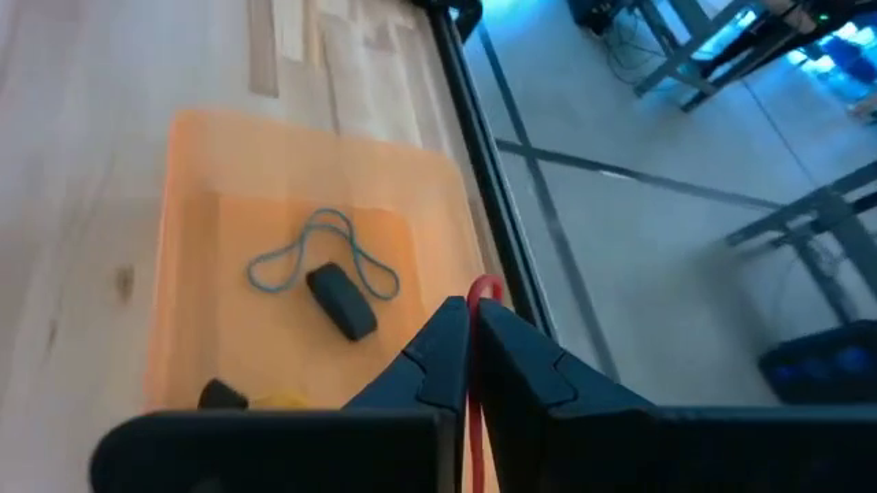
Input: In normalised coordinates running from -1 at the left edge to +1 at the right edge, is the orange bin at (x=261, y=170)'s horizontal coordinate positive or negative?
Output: Negative.
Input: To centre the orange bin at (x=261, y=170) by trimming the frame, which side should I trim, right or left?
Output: Right.
